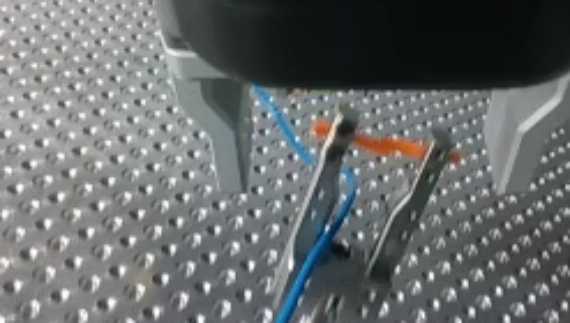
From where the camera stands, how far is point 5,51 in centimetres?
45.2

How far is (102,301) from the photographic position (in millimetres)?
319

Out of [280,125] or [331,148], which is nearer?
[331,148]

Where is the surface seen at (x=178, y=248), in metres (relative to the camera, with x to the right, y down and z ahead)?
(-0.053, 0.043, 0.354)

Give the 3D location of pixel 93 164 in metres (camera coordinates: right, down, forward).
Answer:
(-0.105, 0.002, 0.390)

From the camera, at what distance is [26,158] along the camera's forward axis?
37.9 centimetres

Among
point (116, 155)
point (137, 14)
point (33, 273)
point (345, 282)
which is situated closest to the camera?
point (345, 282)

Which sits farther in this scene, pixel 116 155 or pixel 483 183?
pixel 483 183

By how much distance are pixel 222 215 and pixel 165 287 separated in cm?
6.0

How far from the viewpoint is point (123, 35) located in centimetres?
50.4

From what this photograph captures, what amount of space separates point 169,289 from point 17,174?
0.105 meters

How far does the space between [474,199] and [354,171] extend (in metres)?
0.083

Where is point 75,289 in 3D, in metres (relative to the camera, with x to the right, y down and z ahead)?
(-0.093, 0.057, 0.320)

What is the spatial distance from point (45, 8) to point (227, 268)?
0.875 ft

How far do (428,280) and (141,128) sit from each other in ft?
0.622

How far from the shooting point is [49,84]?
43.6cm

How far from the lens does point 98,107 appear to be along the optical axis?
430mm

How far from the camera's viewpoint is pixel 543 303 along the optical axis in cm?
38.9

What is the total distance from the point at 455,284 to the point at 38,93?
0.876 feet

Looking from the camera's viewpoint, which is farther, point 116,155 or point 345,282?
point 116,155

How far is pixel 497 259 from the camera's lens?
41.4 centimetres

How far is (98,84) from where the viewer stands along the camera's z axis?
452 millimetres

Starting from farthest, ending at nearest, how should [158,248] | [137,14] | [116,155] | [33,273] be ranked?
[137,14], [116,155], [158,248], [33,273]
